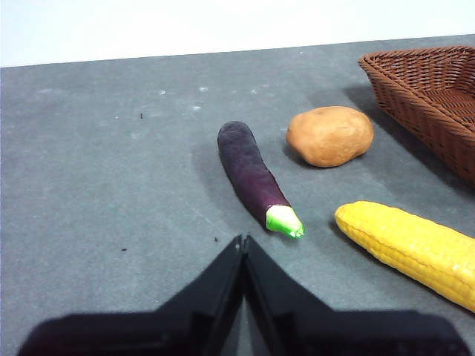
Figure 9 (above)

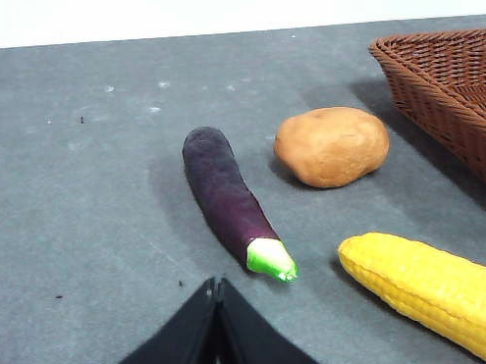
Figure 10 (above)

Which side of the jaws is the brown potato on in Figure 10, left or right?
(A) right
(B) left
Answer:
A
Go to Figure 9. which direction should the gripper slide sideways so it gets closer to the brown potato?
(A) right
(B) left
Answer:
A
